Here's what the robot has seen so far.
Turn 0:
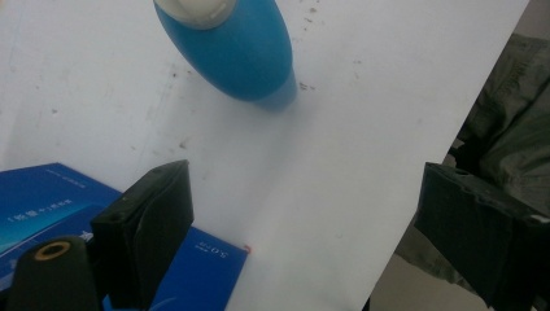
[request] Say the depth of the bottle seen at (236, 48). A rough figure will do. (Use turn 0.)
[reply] 12 centimeters.
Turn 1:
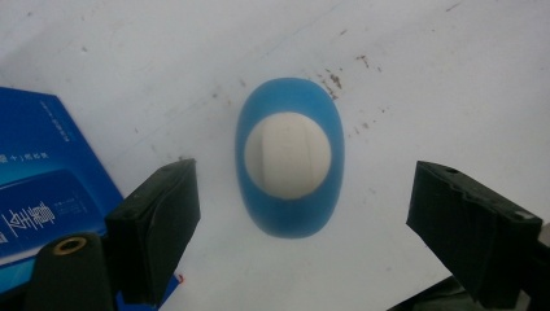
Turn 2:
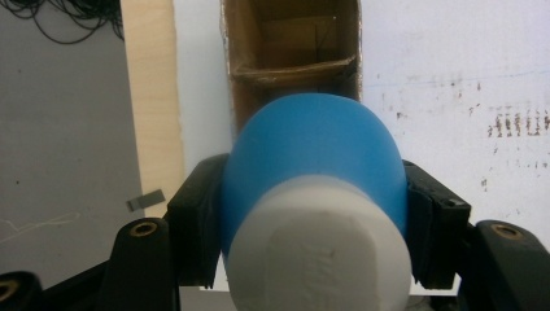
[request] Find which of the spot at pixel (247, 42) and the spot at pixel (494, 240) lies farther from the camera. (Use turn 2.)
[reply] The spot at pixel (247, 42).
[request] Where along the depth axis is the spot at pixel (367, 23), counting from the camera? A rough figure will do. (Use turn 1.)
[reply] 28 centimeters.
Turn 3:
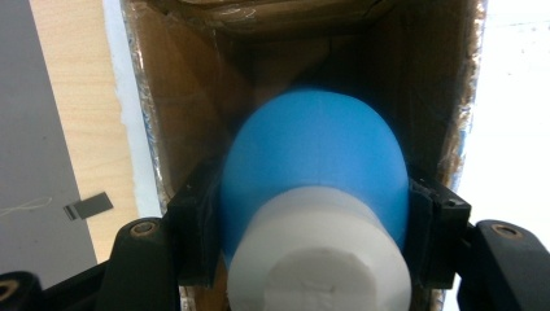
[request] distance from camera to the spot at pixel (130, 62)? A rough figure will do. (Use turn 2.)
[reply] 41 centimeters.
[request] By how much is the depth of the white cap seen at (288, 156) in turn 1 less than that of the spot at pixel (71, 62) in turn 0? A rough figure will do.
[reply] 21 centimeters.
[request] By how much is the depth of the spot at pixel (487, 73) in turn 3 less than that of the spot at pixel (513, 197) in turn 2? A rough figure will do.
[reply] 14 centimeters.
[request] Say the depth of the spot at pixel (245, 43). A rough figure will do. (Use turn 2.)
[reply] 26 centimeters.
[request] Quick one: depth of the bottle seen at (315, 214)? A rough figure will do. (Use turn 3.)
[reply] 6 centimeters.
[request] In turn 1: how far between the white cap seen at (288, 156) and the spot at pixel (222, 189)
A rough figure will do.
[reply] 21 centimeters.
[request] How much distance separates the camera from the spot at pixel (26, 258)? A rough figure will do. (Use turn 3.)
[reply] 107 centimeters.
